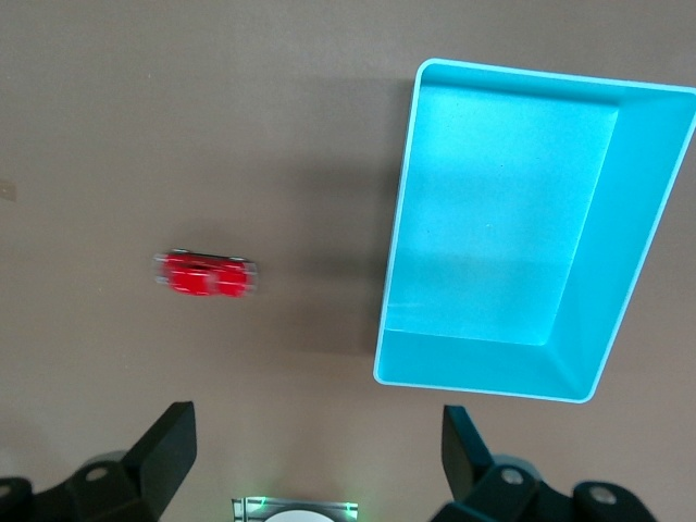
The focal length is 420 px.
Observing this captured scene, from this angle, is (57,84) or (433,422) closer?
(57,84)

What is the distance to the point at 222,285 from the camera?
19.90 inches

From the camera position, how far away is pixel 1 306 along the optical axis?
544mm

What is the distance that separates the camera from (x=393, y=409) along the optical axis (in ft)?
1.915

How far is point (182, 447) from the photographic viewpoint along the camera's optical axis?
5.45 inches

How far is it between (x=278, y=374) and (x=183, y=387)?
13.8 centimetres

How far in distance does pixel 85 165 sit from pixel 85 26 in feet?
0.473

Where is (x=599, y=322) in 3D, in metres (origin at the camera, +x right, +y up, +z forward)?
(0.264, -0.063, 0.443)

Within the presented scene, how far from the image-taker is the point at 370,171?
1.551ft

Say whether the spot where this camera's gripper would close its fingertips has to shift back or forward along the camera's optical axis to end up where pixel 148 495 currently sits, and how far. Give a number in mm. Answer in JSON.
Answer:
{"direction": "back", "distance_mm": 49}

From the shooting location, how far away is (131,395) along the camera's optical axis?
588 millimetres

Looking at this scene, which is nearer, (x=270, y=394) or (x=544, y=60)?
(x=544, y=60)

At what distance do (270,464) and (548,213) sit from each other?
0.520 metres

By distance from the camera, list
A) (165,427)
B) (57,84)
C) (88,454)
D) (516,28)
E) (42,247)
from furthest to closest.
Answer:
(88,454), (42,247), (57,84), (516,28), (165,427)

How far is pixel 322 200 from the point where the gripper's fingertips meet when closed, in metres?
0.348

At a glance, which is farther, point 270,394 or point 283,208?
point 270,394

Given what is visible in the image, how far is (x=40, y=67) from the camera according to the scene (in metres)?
0.444

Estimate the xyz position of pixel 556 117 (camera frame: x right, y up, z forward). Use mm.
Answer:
(220, 155, 446)

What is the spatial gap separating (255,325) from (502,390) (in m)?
0.308

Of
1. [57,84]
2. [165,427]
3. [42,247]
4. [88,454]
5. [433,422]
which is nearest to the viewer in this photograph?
[165,427]

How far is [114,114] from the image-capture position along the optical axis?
45.8 cm

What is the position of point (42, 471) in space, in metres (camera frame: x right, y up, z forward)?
(-0.473, -0.321, 0.642)

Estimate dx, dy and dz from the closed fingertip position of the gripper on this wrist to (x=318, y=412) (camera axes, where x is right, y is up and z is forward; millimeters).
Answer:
(-35, -151, 425)

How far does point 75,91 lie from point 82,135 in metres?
0.045

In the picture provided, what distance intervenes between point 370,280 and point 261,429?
279 mm

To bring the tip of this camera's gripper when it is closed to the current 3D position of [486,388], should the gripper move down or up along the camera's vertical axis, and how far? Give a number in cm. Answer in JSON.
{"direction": "down", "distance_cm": 7.6}

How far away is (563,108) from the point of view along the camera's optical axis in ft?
1.452
